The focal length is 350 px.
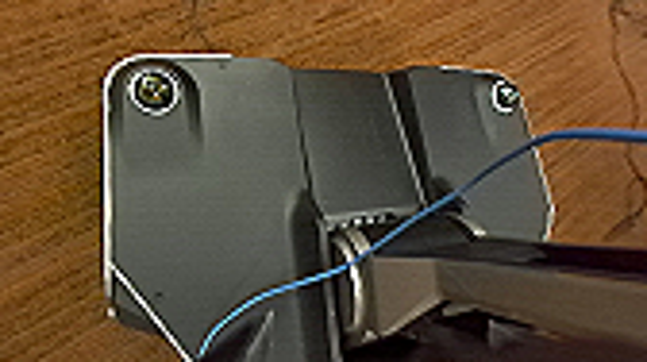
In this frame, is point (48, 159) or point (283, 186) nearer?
point (283, 186)

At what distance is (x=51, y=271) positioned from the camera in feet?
1.952

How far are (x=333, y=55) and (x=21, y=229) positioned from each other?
68.1 centimetres

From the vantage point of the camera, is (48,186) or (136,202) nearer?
(136,202)

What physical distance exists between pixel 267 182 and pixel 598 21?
4.161ft

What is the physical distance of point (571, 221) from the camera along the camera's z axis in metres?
1.014

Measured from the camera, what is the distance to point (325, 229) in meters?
0.387

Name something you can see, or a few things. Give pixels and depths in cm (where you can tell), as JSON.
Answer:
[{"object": "thin blue cable", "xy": [502, 163]}, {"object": "wooden floor", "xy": [59, 117], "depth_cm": 63.0}]

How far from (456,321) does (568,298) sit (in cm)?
15.3

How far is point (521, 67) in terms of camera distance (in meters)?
0.994

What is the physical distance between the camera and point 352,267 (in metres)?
0.344

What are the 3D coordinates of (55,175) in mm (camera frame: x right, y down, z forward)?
(-473, -10, 617)

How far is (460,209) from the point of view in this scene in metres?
0.492

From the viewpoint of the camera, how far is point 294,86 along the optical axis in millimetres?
515

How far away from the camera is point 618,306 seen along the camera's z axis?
15.2cm

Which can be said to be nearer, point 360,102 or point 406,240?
point 406,240

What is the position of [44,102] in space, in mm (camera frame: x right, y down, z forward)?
(-499, -142, 625)

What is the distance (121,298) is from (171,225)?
0.088 meters
